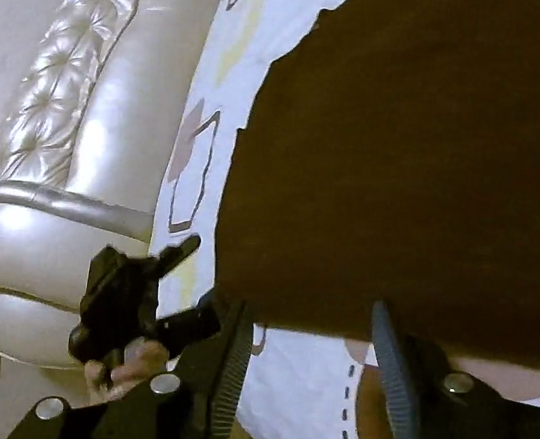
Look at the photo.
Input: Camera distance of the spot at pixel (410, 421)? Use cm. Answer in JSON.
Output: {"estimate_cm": 7.0}
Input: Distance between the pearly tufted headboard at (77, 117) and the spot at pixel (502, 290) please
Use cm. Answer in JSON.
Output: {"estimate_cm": 109.5}
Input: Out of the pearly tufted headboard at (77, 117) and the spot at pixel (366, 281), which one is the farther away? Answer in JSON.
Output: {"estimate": "pearly tufted headboard at (77, 117)"}
